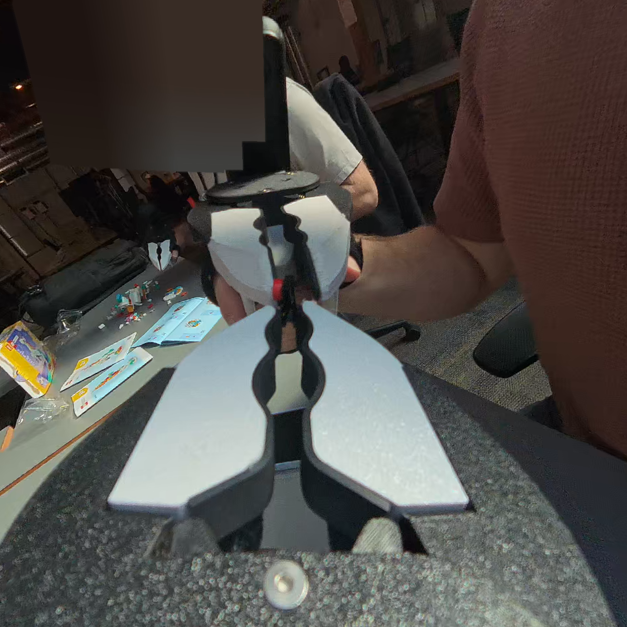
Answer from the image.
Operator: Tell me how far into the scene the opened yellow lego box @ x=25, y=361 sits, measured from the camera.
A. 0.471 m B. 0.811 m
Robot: B
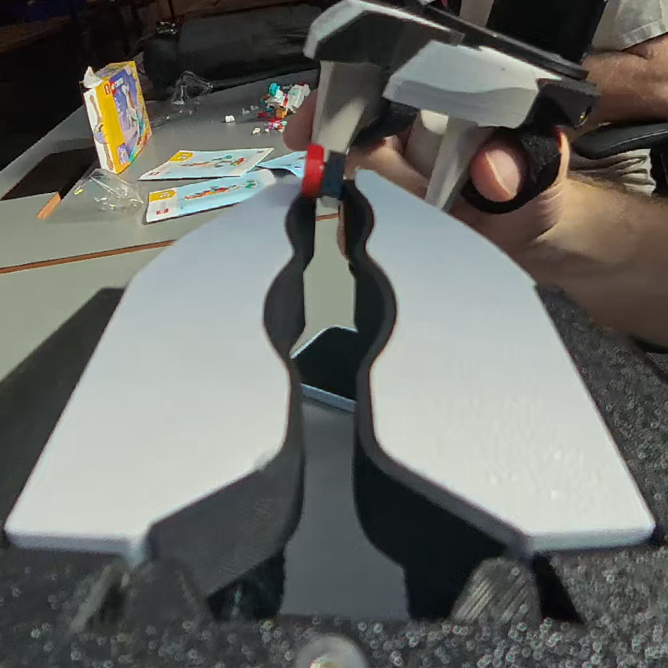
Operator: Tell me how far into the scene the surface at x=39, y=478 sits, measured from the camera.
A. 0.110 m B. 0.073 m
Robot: B
